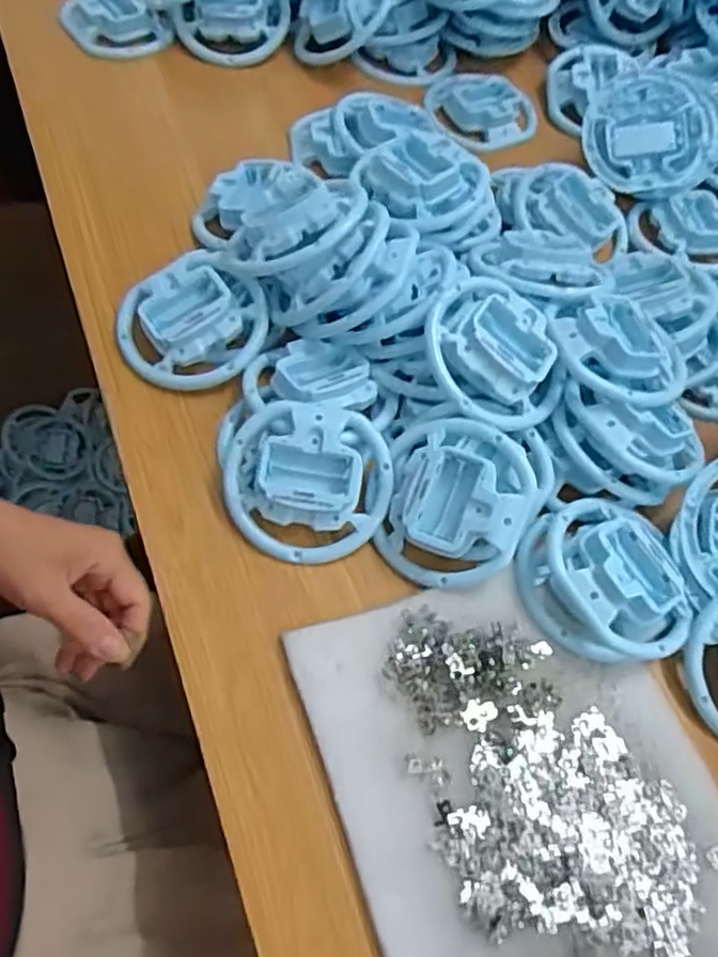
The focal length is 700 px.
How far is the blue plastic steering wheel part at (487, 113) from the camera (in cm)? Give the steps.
Edges: (427, 109), (535, 109)
True size ≈ 9.7 cm
Size in the image = 535 - 427 = 108 px
Distance = focal length · true size / size in the image = 700 · 9.7 / 108 = 62.9 cm
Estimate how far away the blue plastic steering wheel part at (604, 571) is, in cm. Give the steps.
Edges: (515, 580), (685, 580)
True size ≈ 10.2 cm
Size in the image = 685 - 515 = 170 px
Distance = focal length · true size / size in the image = 700 · 10.2 / 170 = 42.0 cm
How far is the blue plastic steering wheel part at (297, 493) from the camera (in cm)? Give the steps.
Edges: (221, 481), (393, 481)
True size ≈ 10.8 cm
Size in the image = 393 - 221 = 172 px
Distance = focal length · true size / size in the image = 700 · 10.8 / 172 = 44.0 cm
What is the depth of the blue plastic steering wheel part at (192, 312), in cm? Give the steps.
Edges: (115, 322), (270, 322)
True size ≈ 10.7 cm
Size in the image = 270 - 115 = 155 px
Distance = focal length · true size / size in the image = 700 · 10.7 / 155 = 48.3 cm
